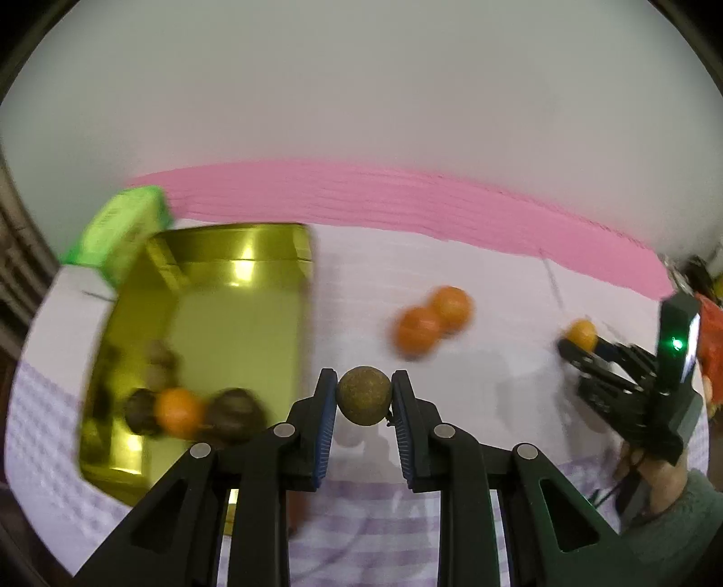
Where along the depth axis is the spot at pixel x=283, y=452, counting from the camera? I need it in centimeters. 7.1
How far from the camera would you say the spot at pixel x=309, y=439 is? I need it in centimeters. 7.6
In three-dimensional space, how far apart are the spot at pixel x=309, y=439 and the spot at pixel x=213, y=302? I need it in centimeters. 21.1
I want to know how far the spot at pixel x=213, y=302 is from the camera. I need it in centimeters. 24.0
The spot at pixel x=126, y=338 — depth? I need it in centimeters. 18.8
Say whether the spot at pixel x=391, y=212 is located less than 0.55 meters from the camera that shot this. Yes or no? Yes
